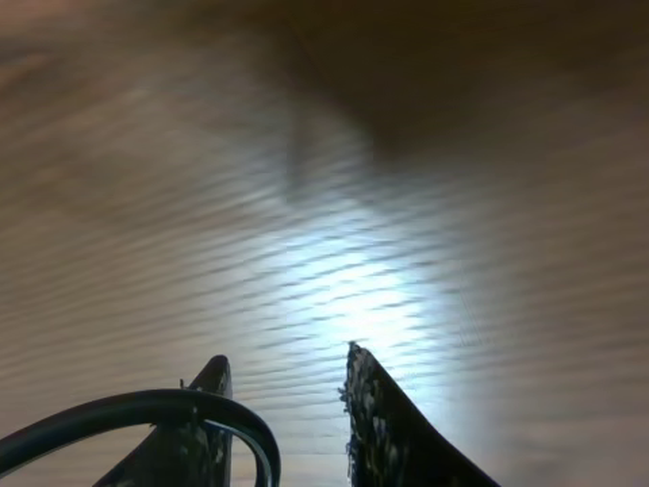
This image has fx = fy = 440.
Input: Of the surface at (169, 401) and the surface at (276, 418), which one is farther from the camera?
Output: surface at (276, 418)
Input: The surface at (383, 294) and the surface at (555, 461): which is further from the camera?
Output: surface at (555, 461)
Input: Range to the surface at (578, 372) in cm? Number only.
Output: 14.5
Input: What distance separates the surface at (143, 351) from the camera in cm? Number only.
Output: 15.9
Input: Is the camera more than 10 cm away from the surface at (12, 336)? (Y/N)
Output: Y.
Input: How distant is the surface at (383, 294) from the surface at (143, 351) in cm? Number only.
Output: 9.2
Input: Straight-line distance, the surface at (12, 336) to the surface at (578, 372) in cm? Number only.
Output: 20.5
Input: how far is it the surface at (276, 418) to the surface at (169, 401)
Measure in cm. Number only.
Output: 10.7
